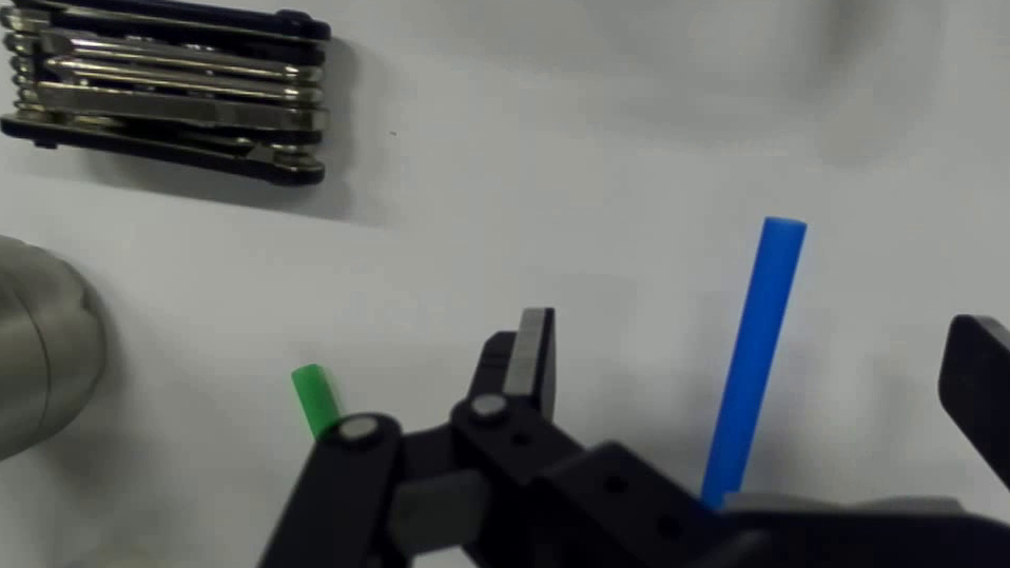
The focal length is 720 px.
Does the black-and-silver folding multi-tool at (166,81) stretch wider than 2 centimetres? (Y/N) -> Y.
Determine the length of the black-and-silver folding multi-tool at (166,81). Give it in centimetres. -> 8 centimetres.
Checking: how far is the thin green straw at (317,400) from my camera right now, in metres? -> 0.22 metres from the camera.
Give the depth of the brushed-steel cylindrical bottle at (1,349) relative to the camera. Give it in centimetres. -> Roughly 20 centimetres from the viewpoint.
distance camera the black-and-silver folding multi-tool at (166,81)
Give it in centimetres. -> Maybe 18 centimetres.
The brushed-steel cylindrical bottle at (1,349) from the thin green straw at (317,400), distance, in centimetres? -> About 8 centimetres apart.
